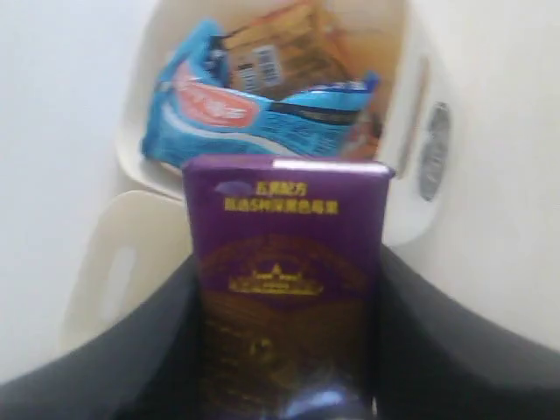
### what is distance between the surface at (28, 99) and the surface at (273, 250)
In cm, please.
30.7cm

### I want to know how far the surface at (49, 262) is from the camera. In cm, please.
35.5cm

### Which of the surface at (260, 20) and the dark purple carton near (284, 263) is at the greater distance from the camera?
The surface at (260, 20)

